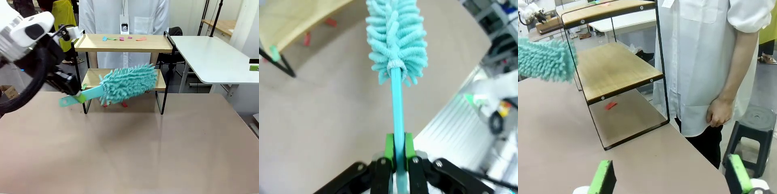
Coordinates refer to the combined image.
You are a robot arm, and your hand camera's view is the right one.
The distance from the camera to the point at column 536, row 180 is 480 millimeters.
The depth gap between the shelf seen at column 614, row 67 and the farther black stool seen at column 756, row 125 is 536 millimeters.
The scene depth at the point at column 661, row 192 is 423 millimeters.
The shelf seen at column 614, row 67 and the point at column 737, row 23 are 373 millimeters apart.
